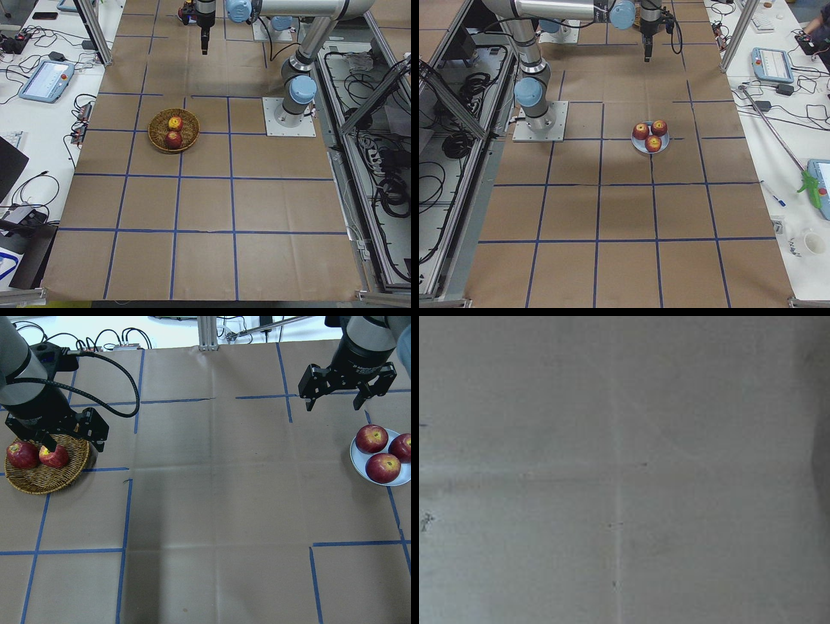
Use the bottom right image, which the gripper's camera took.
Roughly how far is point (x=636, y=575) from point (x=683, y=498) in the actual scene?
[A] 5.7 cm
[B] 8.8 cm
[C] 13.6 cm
A
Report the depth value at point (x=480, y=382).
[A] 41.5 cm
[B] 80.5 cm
A
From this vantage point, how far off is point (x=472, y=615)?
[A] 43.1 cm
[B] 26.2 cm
A
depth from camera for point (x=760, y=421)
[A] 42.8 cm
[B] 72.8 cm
A
